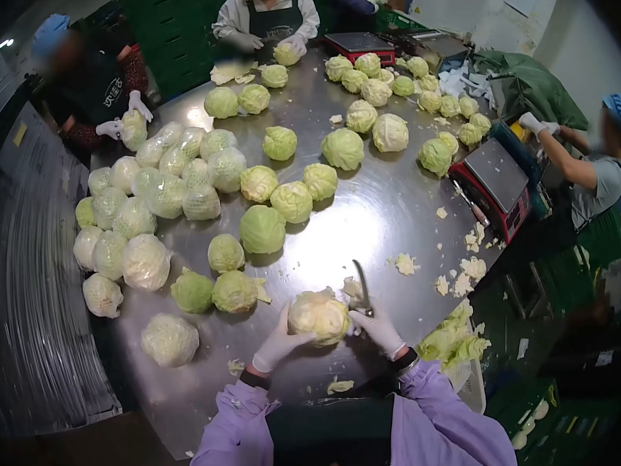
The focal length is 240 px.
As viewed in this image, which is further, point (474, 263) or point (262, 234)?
point (474, 263)

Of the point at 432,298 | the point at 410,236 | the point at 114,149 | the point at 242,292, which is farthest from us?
the point at 114,149

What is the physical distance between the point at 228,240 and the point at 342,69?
2.647ft

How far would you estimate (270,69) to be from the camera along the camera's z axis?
2.579 ft

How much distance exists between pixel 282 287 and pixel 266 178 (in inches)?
10.90

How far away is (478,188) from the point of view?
0.625 meters

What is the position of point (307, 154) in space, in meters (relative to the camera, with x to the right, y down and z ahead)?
(-0.008, -0.247, 0.734)

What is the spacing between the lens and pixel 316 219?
2.143 feet

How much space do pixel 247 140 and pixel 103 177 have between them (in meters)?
0.547

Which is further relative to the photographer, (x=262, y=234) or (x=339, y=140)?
(x=339, y=140)

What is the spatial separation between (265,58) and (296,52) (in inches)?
6.74

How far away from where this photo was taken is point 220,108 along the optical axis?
715 millimetres

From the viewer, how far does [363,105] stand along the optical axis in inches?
27.30

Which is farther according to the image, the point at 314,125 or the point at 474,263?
the point at 314,125

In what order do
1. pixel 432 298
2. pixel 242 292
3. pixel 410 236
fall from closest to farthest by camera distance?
pixel 242 292 → pixel 432 298 → pixel 410 236

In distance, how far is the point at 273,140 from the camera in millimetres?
642

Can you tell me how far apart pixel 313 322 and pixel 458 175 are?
65.7 cm

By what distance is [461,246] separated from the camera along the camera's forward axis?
62.5 cm

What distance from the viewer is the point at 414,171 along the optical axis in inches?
28.20

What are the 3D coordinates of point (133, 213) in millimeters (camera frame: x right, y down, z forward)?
(-476, -51, 524)

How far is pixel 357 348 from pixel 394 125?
2.041ft

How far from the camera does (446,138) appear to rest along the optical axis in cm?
68.4

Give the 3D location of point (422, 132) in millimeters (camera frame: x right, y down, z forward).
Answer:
(439, -388, 812)
